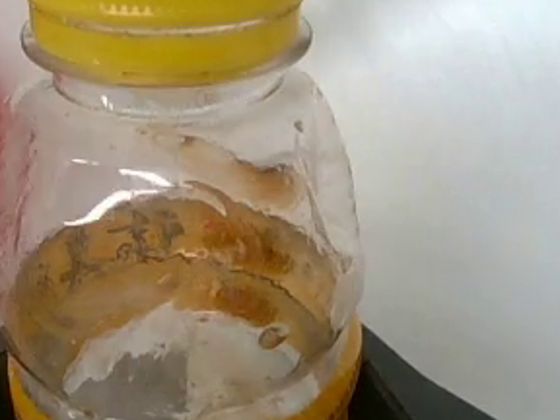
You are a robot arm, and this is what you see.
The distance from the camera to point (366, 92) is 387 mm.
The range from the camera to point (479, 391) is 369 mm.
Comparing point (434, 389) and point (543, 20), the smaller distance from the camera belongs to point (434, 389).
